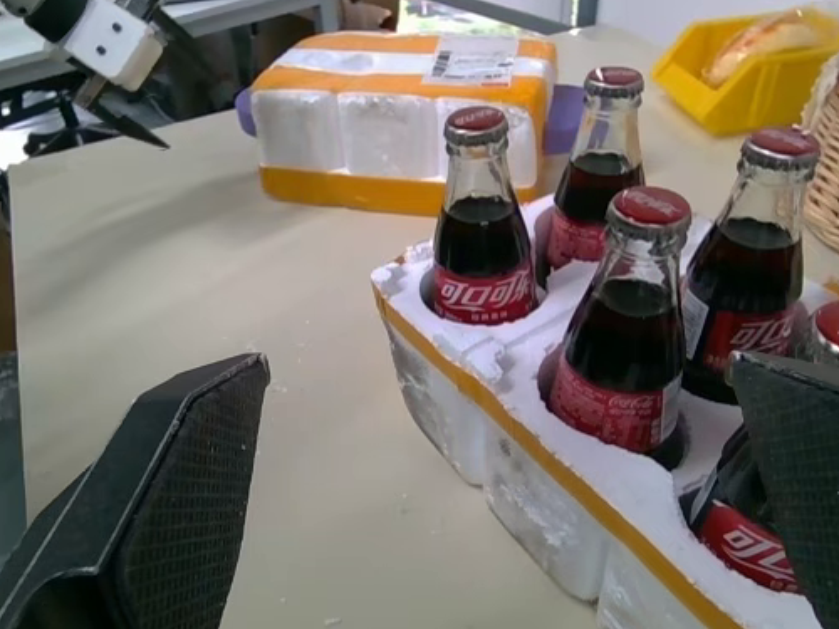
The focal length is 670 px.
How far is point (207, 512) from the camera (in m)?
0.076
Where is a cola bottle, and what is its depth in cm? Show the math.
Position in the image: (603, 168)
Edges: (581, 259), (629, 69)
Apparent size = √((629 − 581)² + (259 − 69)²) = 196 px
Real size ≈ 9.4 cm
Distance from the camera = focal length × real size ÷ apparent size = 670 × 9.4 ÷ 196 = 32.1 cm
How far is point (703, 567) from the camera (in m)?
0.221
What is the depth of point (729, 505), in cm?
22.0
